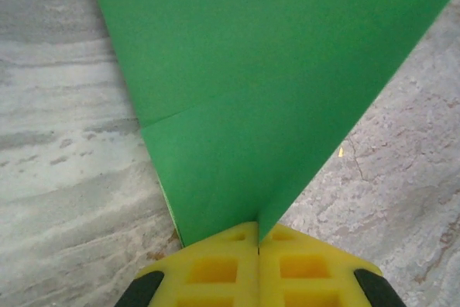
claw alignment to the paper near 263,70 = Right: 0.00 meters, up: 0.05 meters
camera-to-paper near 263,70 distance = 0.10 meters
